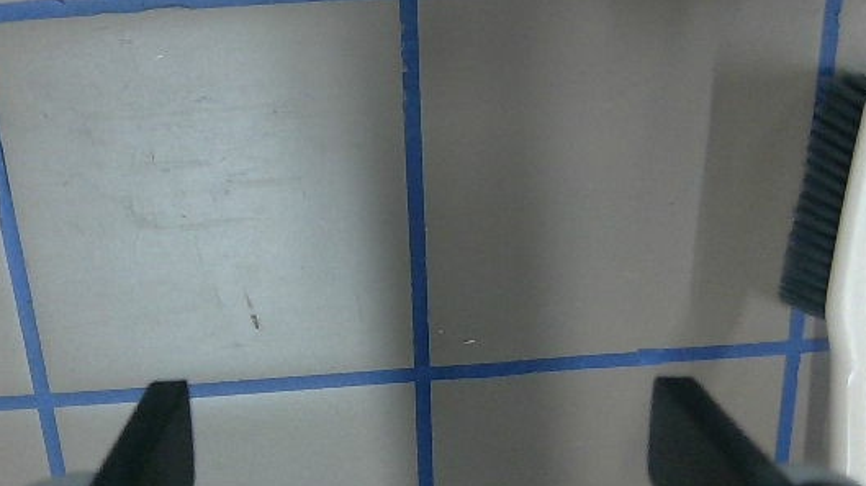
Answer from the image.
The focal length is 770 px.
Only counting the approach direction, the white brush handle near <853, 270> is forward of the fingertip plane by 264 millimeters.
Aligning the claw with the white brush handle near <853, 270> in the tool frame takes 252 millimeters to the right and 53 millimeters down.
